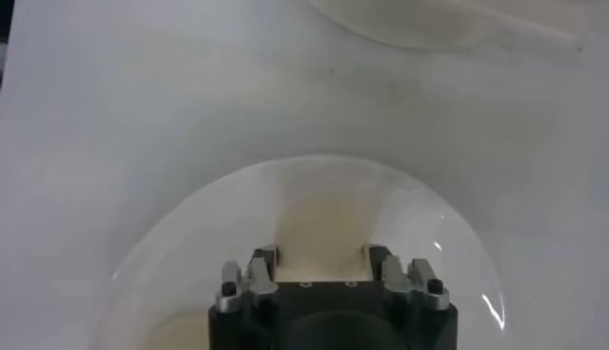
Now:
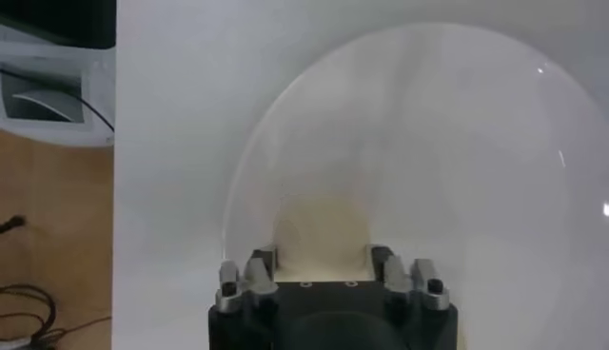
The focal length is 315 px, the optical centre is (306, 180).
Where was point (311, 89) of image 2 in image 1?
[204, 200]
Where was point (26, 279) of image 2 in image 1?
out of view
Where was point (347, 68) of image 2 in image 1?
[245, 183]
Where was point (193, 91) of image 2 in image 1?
[80, 183]
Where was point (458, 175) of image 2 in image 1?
hidden
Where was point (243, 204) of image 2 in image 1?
[116, 310]
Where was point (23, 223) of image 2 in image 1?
out of view
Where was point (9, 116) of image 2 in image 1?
out of view
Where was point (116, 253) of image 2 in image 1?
out of view
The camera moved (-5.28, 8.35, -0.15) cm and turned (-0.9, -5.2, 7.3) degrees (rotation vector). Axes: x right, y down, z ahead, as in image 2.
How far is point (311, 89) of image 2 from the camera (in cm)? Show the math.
In image 1: (204, 200)
Lens distortion: small
Corrected for the turn = (204, 200) rotated by (0.9, 5.2, -7.3) degrees = (238, 205)
Parallax in y = 205 − 89 = 116 px
Pixels from centre = 205 − 180 = 25 px
Depth = (focal length × move down − pixels from centre × move ahead) / parallax = (315 × 8.35 − 25 × (-0.15)) / 116 = (2630.25 − (-3.75)) / 116 = 2634 / 116 = 22.7 cm
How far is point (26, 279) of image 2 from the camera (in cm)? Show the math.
In image 1: out of view, so can't triangulate
Estimated depth ≈ 95.0 cm
